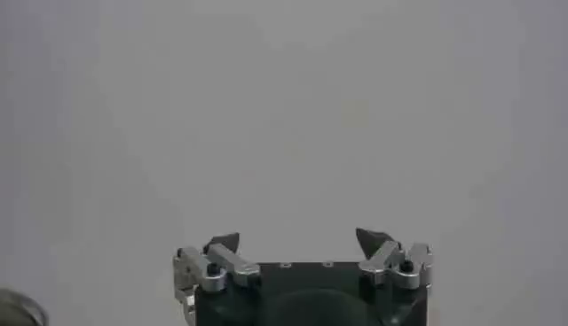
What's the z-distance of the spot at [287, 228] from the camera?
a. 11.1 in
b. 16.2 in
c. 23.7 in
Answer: b
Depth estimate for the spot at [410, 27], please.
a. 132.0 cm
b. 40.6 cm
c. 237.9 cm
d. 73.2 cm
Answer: b
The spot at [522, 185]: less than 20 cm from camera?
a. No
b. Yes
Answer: a
